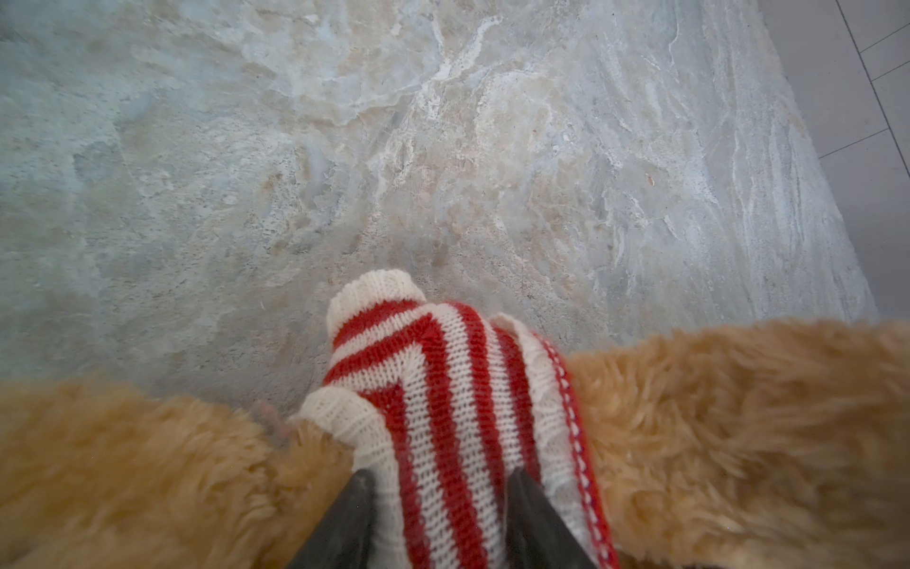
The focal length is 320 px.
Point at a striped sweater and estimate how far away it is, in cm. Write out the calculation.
Location: (447, 398)
Edges: (354, 455), (574, 400)
Size in pixels = sqrt((574 - 354)^2 + (455 - 400)^2) = 227 px
Real size: about 7.2 cm
Distance from the camera = focal length * real size / size in pixels = 320 * 7.2 / 227 = 10.1 cm
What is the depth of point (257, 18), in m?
0.18
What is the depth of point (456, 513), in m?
0.09
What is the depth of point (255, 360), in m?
0.15
